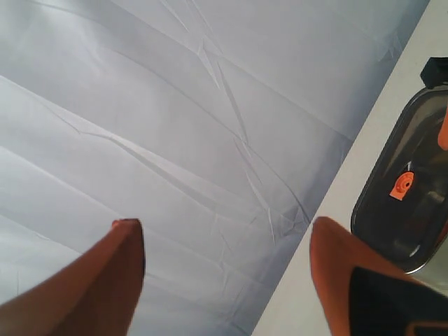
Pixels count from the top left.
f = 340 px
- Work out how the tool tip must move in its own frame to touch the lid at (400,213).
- Right 208 millimetres, down 140 millimetres and forward 259 millimetres
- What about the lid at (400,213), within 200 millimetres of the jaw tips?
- Nope
